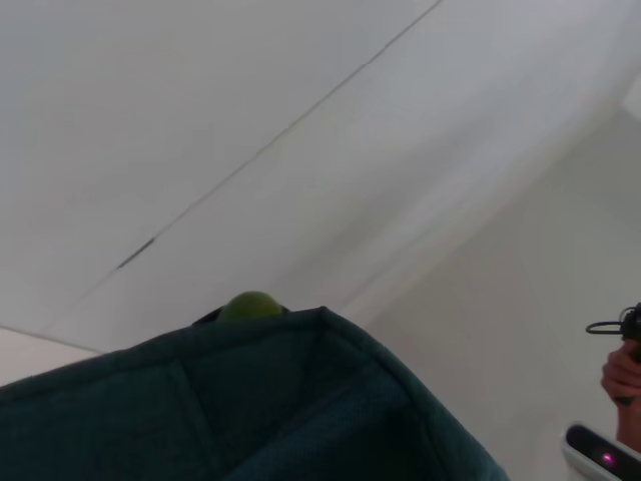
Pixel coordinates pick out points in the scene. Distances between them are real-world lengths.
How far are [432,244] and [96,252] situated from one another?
0.973 metres

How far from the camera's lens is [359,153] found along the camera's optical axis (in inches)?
29.47

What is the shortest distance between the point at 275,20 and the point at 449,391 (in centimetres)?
132.3

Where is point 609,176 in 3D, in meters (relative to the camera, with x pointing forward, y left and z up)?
(1.636, -0.784, 0.176)

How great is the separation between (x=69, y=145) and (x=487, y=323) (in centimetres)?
137.3

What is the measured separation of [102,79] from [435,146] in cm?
59.9

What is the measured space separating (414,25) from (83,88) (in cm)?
34.0

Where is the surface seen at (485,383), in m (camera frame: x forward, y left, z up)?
(1.590, -0.443, -0.363)

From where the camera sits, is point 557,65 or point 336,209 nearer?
point 336,209

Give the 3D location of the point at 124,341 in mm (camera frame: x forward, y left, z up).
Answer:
(725, 223, -116)

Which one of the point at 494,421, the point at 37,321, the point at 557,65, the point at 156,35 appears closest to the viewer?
the point at 156,35

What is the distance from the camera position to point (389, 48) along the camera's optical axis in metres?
0.603

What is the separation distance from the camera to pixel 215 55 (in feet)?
1.473

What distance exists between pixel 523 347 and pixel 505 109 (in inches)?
31.62

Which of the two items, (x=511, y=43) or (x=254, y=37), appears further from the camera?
(x=511, y=43)

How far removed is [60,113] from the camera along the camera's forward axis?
0.399m

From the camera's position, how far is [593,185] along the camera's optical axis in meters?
1.637

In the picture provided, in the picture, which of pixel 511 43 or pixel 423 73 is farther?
pixel 511 43

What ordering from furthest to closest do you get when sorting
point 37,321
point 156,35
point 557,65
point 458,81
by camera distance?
point 557,65 > point 458,81 > point 37,321 > point 156,35

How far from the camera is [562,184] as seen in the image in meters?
1.647

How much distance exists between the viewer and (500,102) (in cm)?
95.1

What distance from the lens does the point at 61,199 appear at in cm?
46.4

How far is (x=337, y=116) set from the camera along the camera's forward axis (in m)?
0.638
